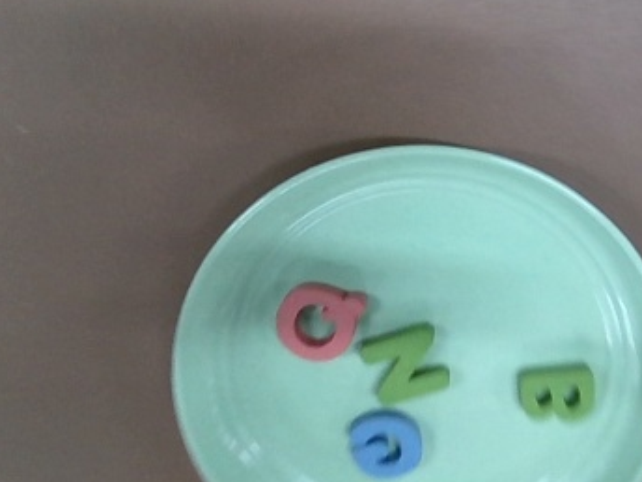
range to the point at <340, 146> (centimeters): 28.5
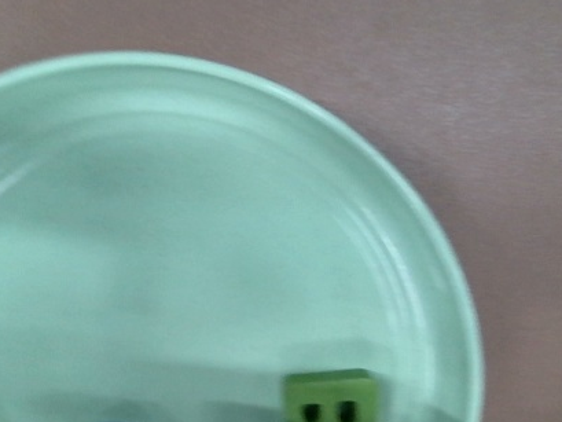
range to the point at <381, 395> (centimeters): 17.1
